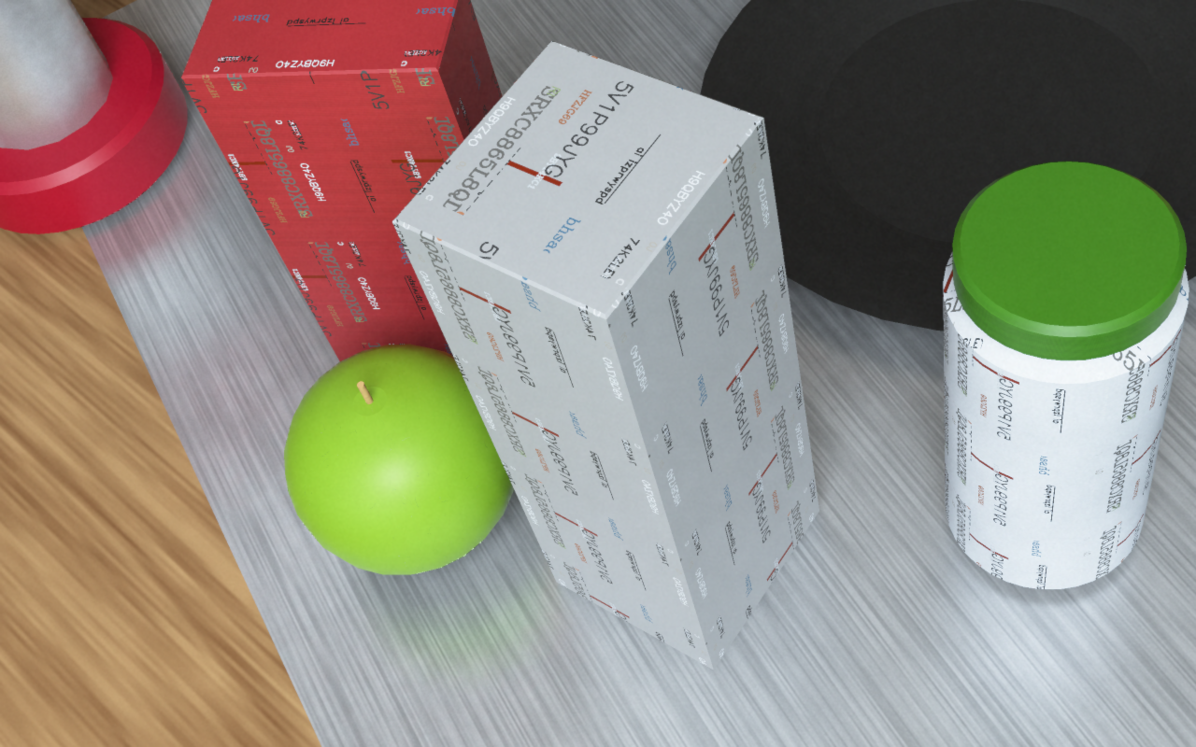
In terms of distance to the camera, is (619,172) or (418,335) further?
(418,335)

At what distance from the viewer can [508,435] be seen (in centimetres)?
47.0

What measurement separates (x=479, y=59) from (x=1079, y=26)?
0.953 ft

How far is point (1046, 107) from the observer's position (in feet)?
2.10

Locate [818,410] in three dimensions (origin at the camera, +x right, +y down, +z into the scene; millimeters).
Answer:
(82, 14, 582)

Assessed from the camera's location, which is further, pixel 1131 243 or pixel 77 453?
pixel 77 453

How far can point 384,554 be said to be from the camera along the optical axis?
0.53 meters

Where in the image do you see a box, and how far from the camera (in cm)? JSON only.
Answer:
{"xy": [343, 140], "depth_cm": 50.1}

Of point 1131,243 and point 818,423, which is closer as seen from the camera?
point 1131,243

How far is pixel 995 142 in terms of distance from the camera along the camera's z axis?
633 mm

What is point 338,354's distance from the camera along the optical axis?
1.999ft

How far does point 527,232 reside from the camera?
0.39m

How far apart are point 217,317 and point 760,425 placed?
11.24 inches

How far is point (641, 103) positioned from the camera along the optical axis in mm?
403

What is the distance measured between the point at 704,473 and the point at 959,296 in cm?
8.8

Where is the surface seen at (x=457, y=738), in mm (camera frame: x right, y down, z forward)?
(-48, 125, 535)

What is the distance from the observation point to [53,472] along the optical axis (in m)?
0.63

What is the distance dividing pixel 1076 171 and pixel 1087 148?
0.662 ft
